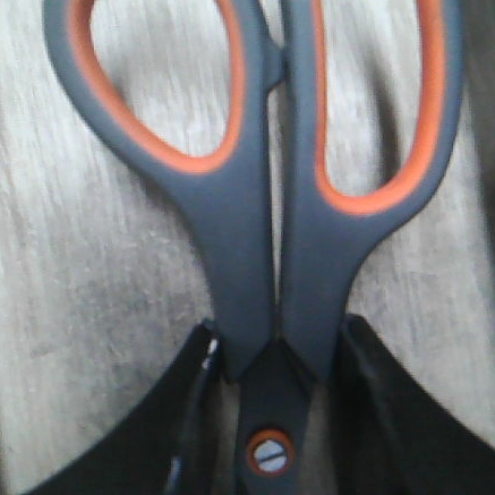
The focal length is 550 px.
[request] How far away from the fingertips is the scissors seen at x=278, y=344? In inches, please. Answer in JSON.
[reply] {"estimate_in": 0.3}
